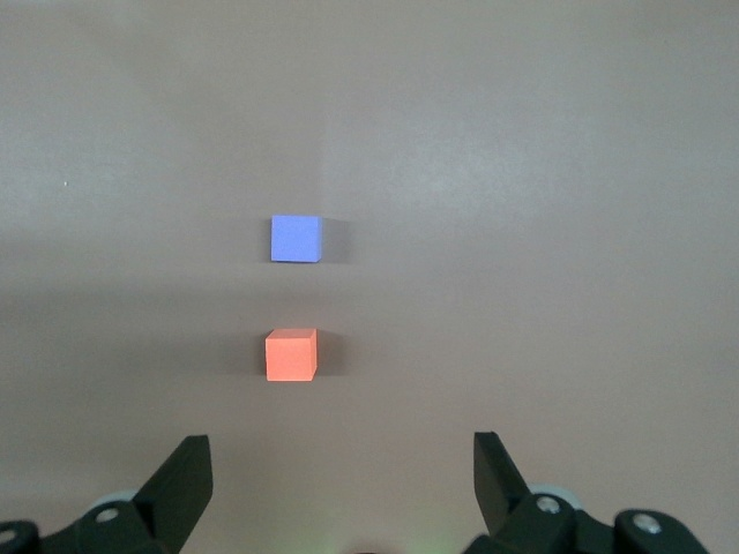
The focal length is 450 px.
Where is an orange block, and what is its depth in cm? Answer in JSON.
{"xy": [291, 349], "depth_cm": 60.8}
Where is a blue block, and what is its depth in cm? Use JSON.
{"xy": [296, 233], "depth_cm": 58.8}
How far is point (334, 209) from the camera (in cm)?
64.6
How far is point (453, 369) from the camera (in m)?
0.674
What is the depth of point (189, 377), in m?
0.683
